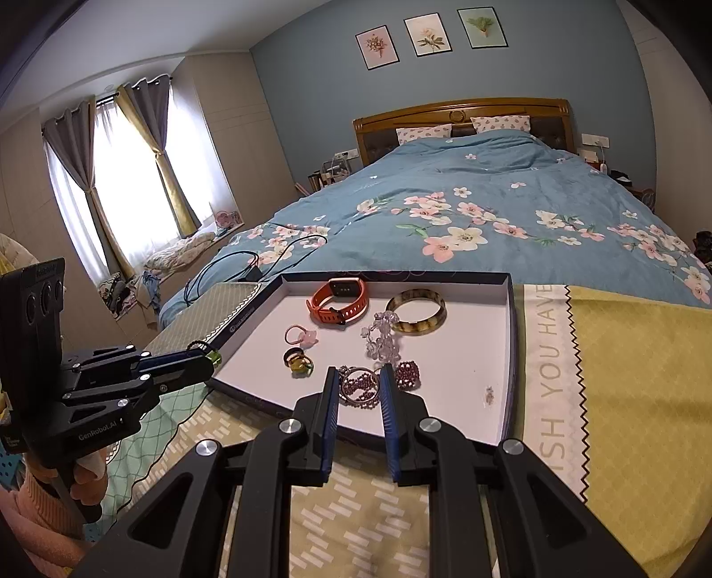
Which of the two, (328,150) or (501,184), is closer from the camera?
(501,184)

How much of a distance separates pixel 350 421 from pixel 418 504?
8.5 cm

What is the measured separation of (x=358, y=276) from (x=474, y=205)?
56.4 cm

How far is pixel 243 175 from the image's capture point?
2233mm

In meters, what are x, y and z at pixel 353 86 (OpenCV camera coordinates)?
(-0.035, -1.960, 1.825)

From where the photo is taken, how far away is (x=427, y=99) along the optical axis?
167.0 centimetres

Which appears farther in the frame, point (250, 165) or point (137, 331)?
point (250, 165)

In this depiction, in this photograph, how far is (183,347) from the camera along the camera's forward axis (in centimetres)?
35.4

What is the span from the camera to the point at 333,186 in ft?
4.826

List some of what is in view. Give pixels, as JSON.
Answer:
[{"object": "thin silver ring", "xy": [358, 386]}]

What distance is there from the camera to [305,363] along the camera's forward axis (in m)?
0.249

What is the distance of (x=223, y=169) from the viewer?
6.672 feet

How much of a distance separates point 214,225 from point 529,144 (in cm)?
273.2

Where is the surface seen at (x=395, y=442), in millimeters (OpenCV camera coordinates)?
(11, 41, 75)

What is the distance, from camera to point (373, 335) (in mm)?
252

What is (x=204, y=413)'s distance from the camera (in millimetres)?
237

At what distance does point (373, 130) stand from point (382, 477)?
2.439m

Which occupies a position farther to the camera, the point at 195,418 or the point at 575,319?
the point at 195,418
